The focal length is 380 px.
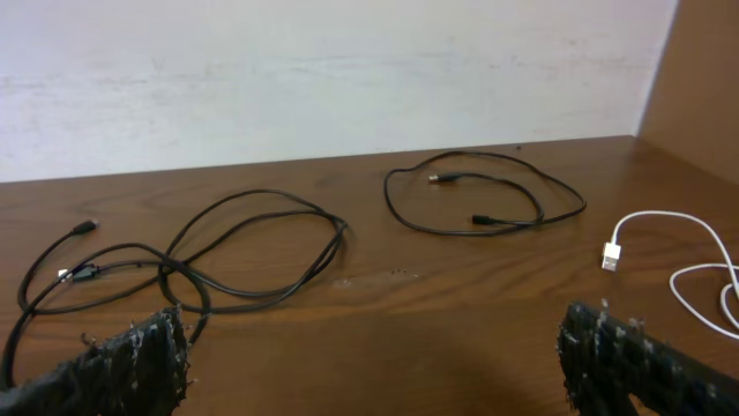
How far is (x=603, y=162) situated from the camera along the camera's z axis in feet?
1.89

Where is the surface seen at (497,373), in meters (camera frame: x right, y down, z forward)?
(0.095, 0.121, 0.270)

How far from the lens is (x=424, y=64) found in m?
0.57

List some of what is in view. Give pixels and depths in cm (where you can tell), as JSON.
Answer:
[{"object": "looped cable", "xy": [176, 269]}, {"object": "white wall", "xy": [346, 69], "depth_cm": 56.0}, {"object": "white plug", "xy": [613, 254], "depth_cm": 35.9}]

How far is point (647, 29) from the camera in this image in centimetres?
58.4

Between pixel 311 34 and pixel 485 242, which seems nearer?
pixel 485 242

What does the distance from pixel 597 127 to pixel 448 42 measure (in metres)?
0.32

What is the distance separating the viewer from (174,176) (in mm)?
577

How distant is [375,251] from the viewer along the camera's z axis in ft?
1.31

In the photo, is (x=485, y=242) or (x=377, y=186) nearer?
(x=485, y=242)

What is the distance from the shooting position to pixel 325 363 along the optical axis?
0.28 m

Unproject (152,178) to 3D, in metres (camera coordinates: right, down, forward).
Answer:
(-0.327, -0.043, 0.572)

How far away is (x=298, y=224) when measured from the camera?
449mm

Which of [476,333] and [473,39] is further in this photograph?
[473,39]

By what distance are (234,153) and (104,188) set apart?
0.19m

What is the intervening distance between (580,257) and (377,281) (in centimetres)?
21.0

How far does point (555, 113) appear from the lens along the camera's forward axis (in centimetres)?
63.8

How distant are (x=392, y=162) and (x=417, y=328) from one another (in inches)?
13.16
